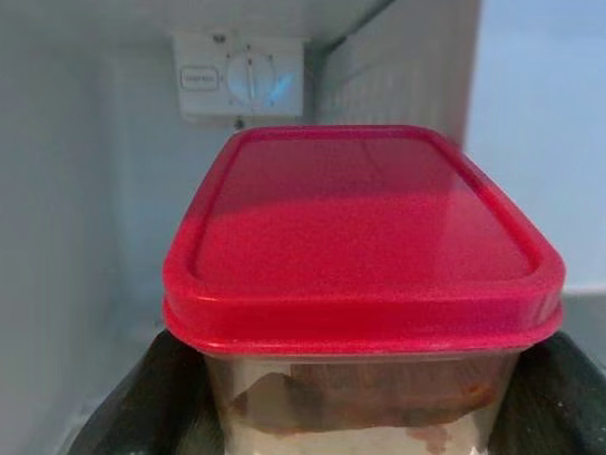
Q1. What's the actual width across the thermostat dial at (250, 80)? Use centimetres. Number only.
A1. 3.5

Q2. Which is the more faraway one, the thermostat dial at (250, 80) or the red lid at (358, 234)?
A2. thermostat dial

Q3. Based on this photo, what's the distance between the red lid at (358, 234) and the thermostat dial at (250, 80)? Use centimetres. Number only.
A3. 29.2

